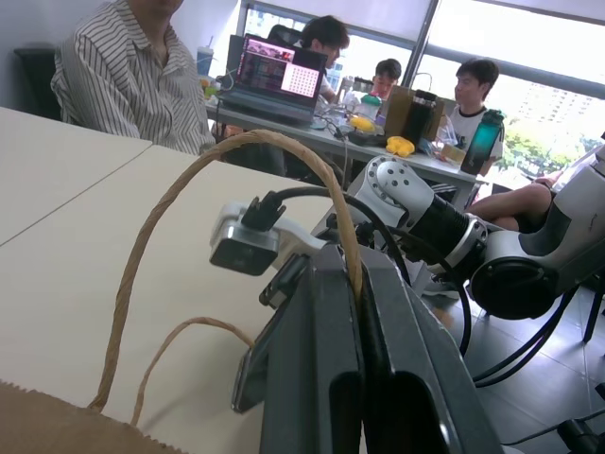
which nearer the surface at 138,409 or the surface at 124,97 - The surface at 138,409
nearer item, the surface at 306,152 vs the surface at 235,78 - The surface at 306,152
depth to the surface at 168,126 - 941 mm
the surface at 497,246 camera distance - 338 mm
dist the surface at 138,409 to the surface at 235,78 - 1107 mm
